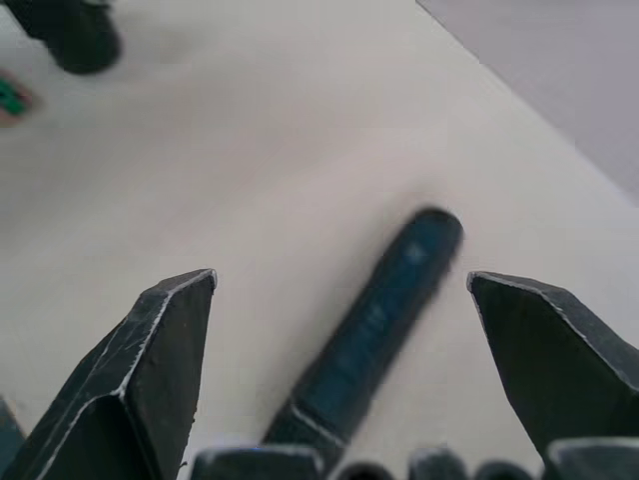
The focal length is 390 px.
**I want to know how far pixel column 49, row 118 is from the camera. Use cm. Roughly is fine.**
It's 24 cm away.

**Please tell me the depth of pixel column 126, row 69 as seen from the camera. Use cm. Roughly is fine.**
25 cm or so.

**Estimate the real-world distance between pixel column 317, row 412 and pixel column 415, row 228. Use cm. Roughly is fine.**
Just about 10 cm.

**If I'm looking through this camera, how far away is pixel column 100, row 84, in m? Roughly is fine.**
Roughly 0.25 m.

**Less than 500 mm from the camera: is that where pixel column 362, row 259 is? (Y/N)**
Y

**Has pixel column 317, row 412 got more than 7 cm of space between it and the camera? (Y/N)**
Y

